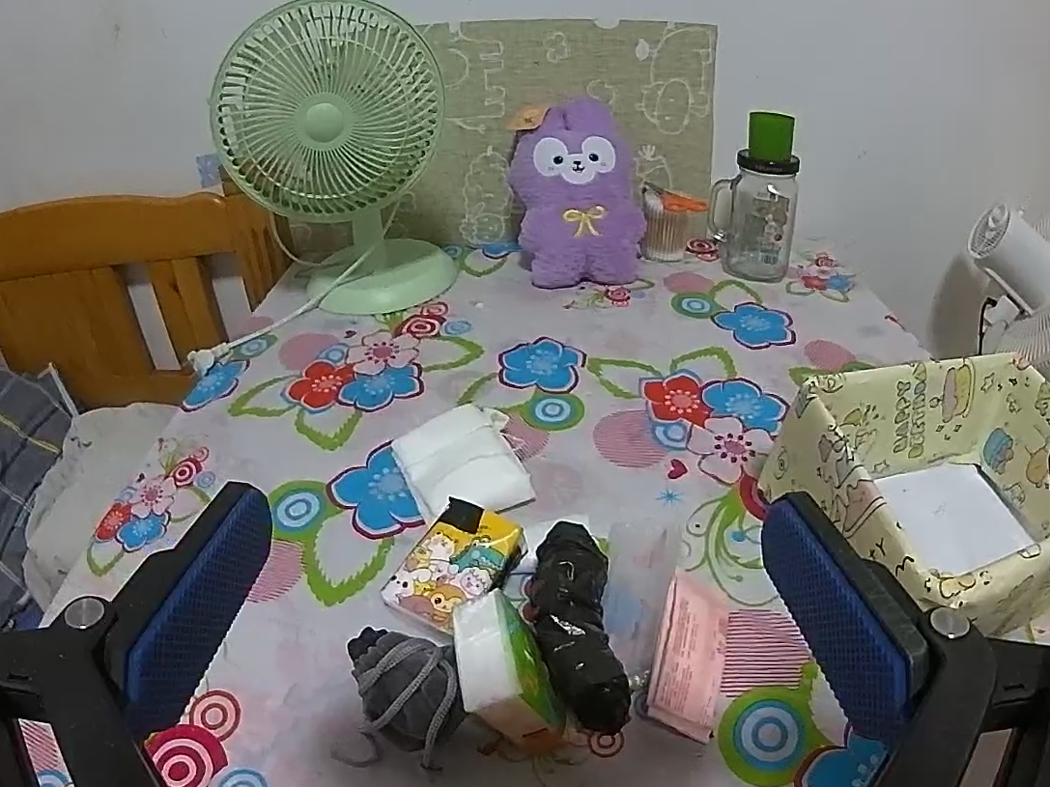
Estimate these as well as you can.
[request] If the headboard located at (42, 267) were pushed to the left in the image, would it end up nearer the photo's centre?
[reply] no
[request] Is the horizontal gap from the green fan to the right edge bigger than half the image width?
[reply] yes
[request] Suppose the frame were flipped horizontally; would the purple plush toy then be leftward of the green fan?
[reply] yes
